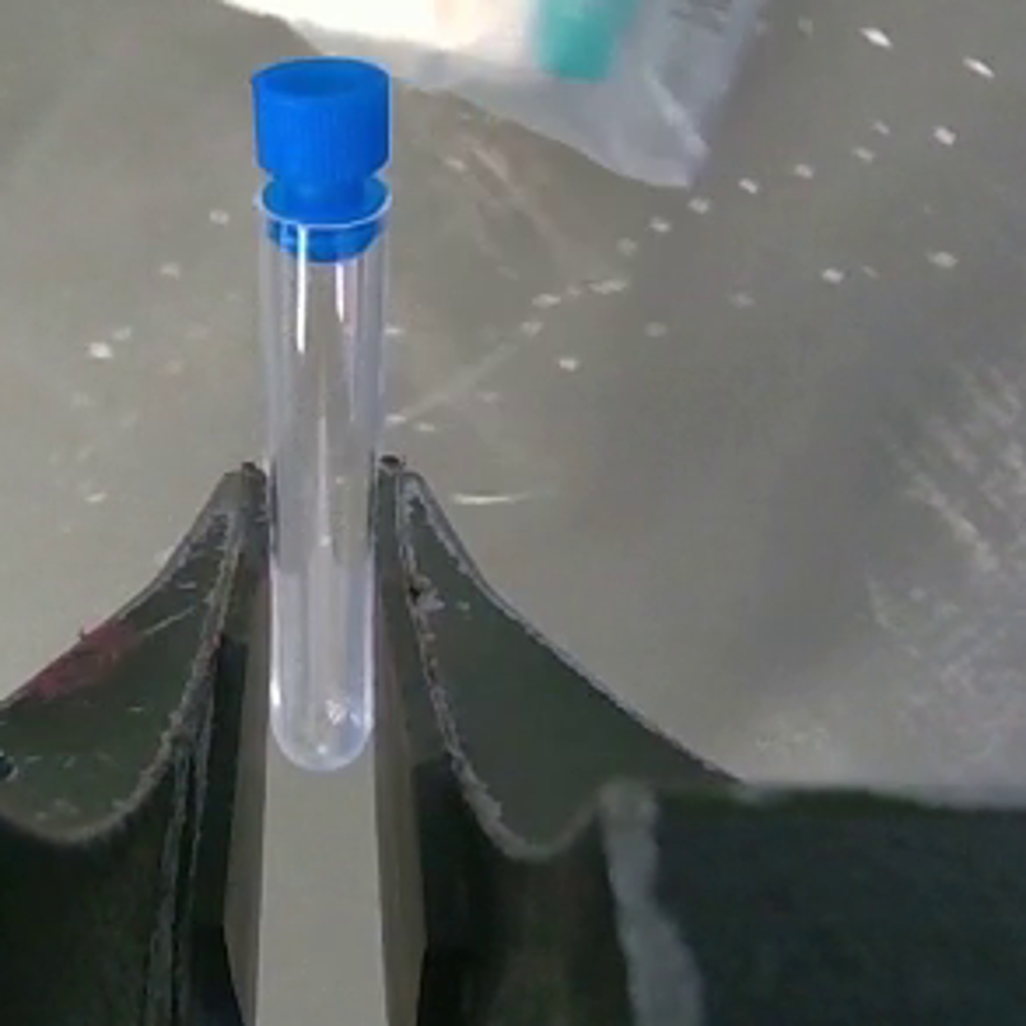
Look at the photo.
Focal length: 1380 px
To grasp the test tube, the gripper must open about 1.1 centimeters.
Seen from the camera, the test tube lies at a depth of 12.1 centimeters.
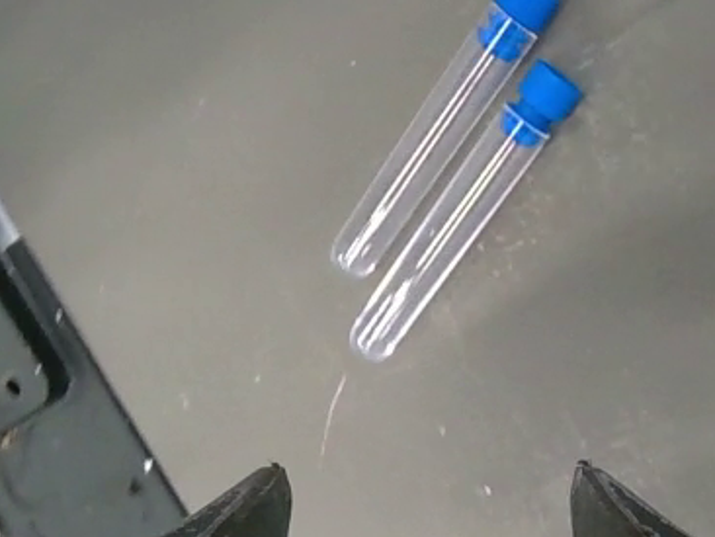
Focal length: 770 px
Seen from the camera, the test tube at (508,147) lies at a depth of 18.6 centimeters.
